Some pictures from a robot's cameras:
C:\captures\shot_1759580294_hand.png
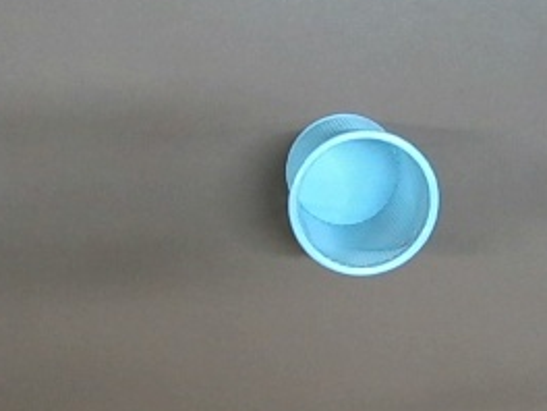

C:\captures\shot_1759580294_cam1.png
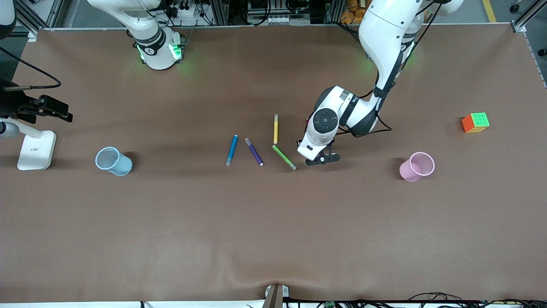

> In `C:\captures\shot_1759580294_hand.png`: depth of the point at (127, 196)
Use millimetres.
about 581 mm
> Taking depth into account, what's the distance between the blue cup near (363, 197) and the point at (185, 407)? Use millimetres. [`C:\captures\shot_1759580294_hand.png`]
about 214 mm
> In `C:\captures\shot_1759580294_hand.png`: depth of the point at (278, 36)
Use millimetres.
about 557 mm
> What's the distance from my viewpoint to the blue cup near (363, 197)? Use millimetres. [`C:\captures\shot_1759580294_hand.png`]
about 580 mm
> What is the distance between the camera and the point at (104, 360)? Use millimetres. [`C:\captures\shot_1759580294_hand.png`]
about 610 mm
